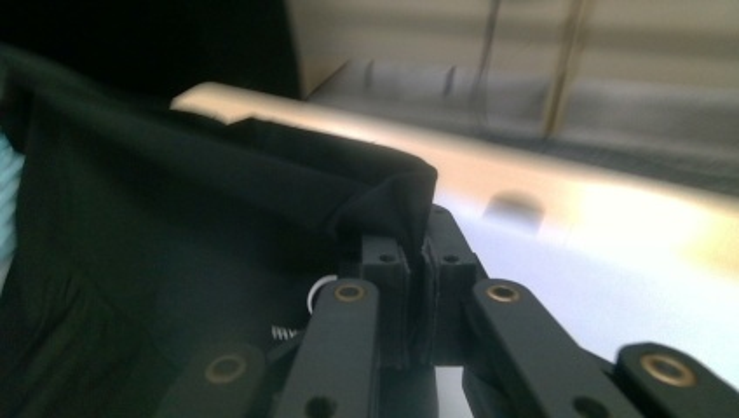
distance camera to the spot at (509, 67) (feet):
4.4
depth of the spot at (556, 77) (feet):
4.2
depth of the spot at (400, 56) (feet):
4.8
point-to-point distance the spot at (556, 77)–the spot at (400, 56) (feet):
1.9
range to the spot at (394, 342) (feet):
0.3
